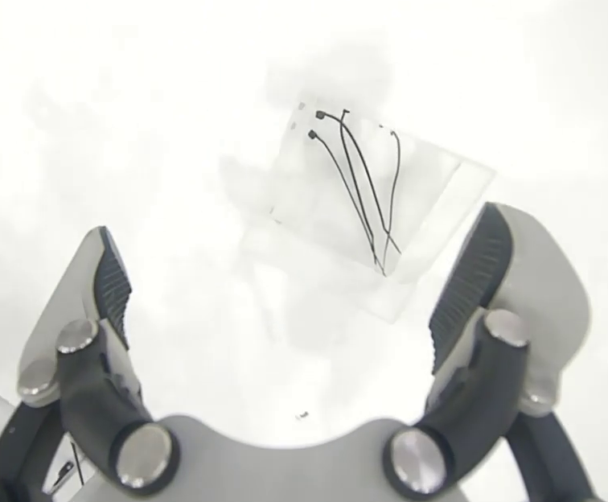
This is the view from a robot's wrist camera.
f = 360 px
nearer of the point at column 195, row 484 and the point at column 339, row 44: point at column 195, row 484
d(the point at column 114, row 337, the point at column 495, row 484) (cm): 29.5
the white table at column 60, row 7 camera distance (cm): 19.2
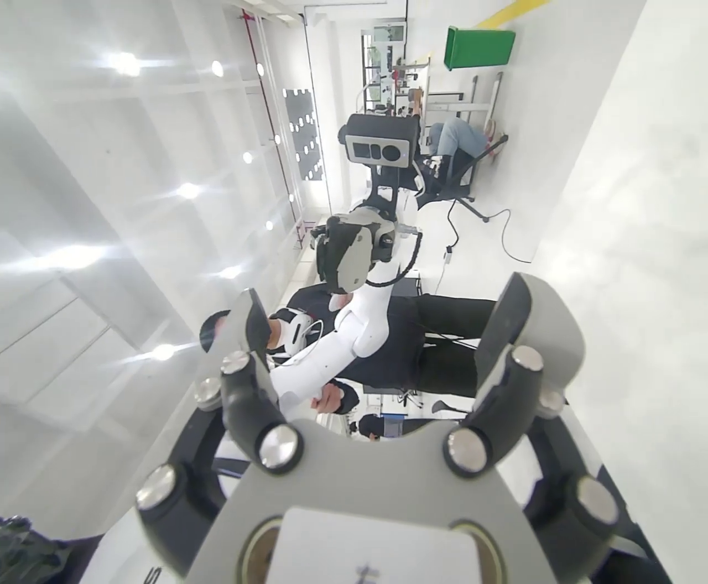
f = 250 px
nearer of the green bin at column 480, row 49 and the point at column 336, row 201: green bin at column 480, row 49
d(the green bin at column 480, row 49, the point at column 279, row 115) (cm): 583.3
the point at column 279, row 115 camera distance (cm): 617.3
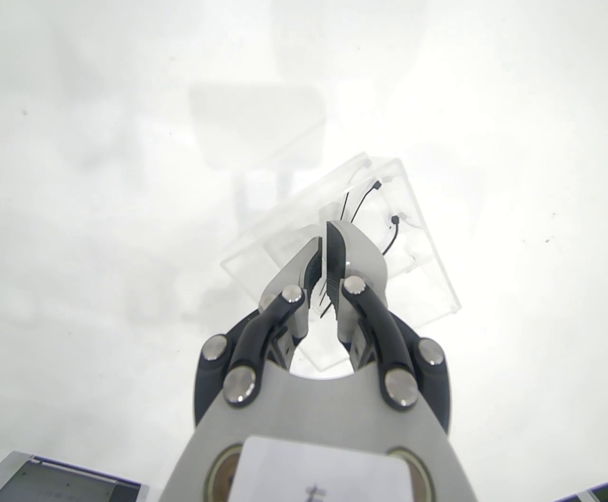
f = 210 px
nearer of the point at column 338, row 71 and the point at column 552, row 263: point at column 338, row 71
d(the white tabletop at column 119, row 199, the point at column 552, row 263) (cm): 29.3
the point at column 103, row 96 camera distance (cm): 10.4
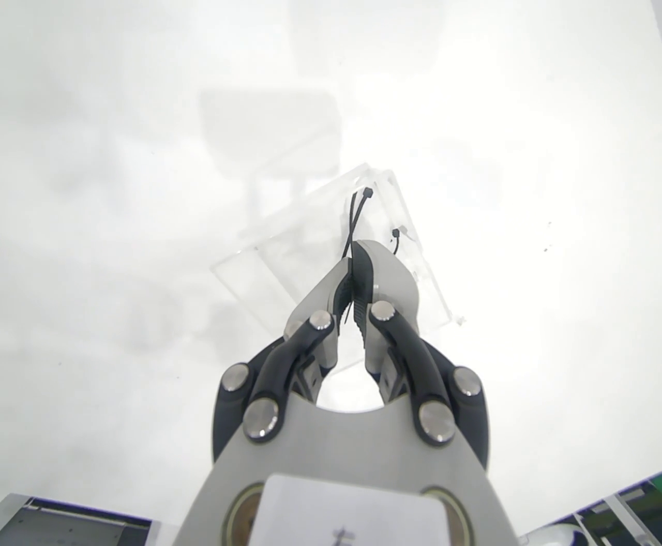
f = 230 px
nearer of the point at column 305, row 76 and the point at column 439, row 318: point at column 305, row 76
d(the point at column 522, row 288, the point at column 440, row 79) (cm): 15.6
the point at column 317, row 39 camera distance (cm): 10.9
